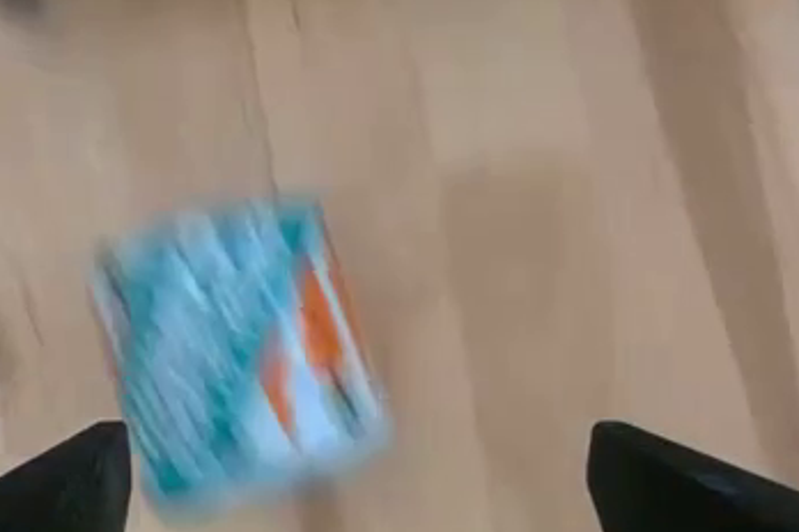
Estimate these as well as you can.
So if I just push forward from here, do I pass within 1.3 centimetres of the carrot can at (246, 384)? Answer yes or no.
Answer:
no
